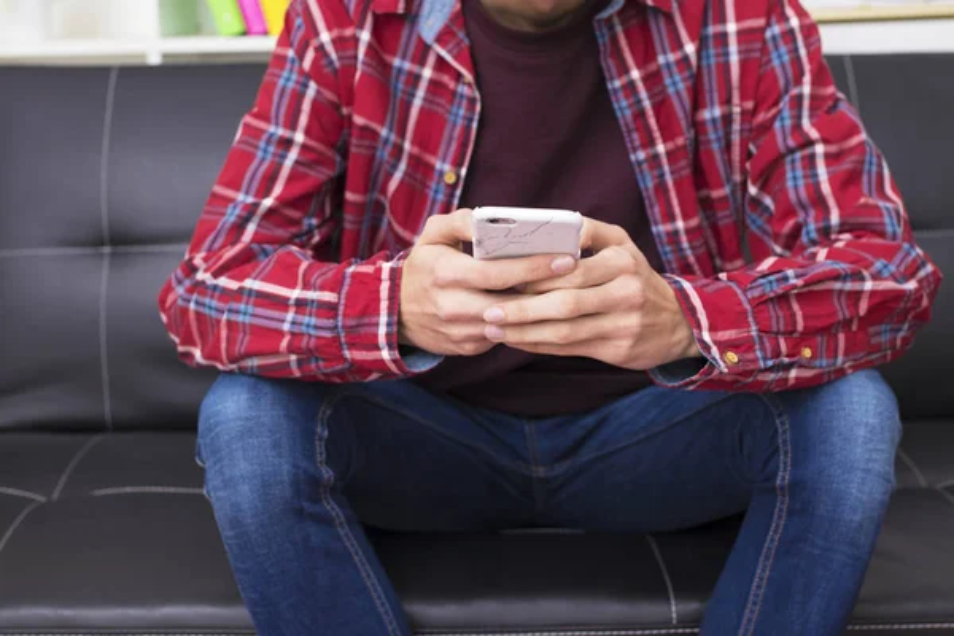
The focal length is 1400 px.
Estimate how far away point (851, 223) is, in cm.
111.6
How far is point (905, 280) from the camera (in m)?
1.078
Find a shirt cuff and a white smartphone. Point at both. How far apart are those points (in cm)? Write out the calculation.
Shirt cuff: pixel (377, 323), depth ≈ 101.9 cm
White smartphone: pixel (525, 232), depth ≈ 92.8 cm
Gap across the image ≈ 12.0 cm
Depth gap = 101.9 - 92.8 = 9.1 cm
Distance = sqrt(gap across the image^2 + depth gap^2) = sqrt(12.0^2 + 9.1^2) = 15.1 cm
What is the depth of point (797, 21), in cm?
118.7
